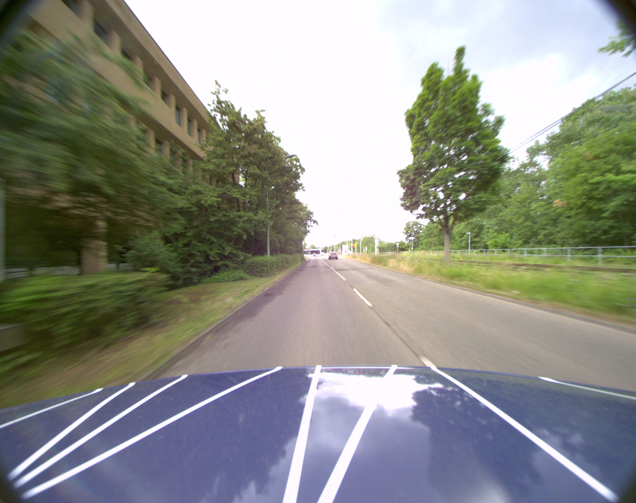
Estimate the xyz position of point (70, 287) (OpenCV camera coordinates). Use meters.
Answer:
(-4.47, 0.60, 4.01)

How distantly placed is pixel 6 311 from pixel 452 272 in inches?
501

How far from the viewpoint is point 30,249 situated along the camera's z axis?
14.6ft

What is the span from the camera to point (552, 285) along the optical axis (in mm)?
6259

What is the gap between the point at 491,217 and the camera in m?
36.4

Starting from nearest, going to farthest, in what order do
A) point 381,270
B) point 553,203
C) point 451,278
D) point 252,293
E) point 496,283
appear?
point 496,283
point 252,293
point 451,278
point 381,270
point 553,203

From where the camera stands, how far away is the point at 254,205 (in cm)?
1328

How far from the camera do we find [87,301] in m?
3.20

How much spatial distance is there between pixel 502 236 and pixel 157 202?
131 feet

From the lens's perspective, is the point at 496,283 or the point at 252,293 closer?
the point at 496,283

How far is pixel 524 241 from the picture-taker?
95.0ft

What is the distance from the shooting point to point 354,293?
29.0ft

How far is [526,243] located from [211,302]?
38030 millimetres

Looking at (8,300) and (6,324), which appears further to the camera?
(8,300)

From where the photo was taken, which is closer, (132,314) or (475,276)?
(132,314)

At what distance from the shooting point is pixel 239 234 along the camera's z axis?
13333 millimetres

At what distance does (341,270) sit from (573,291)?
1491 centimetres

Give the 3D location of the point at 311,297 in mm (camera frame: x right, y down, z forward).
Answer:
(-297, 1620, 8390)

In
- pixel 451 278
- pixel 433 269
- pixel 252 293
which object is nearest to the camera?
pixel 252 293

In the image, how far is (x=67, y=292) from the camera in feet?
11.1

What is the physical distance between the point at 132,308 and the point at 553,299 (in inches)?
368

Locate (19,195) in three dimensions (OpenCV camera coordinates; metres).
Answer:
(-4.52, -0.88, 3.37)

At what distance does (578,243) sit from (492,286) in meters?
21.4
